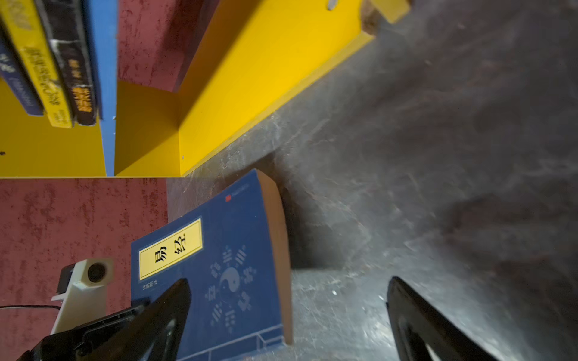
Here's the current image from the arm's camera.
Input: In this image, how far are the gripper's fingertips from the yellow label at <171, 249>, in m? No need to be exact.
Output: ~0.17 metres
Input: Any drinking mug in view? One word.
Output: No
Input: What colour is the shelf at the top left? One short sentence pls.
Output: The shelf is yellow.
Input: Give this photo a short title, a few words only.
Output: I Ching book near a shelf
